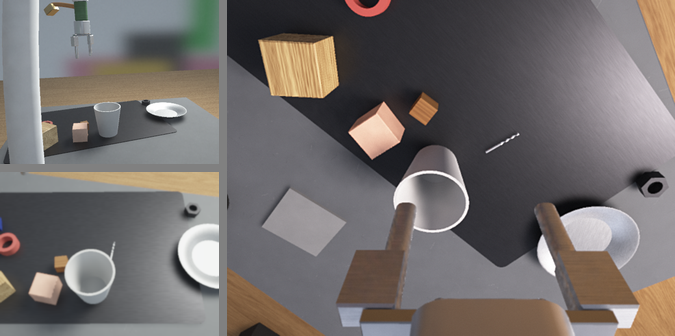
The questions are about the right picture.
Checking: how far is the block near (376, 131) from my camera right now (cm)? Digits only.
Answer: 37.2
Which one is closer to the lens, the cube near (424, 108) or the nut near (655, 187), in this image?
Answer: cube
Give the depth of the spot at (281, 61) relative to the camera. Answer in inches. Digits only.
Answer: 12.7
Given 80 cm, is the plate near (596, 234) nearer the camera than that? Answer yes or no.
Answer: yes
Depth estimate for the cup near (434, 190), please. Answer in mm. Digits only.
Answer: 440
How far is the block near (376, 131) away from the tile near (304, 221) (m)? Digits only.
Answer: 0.225
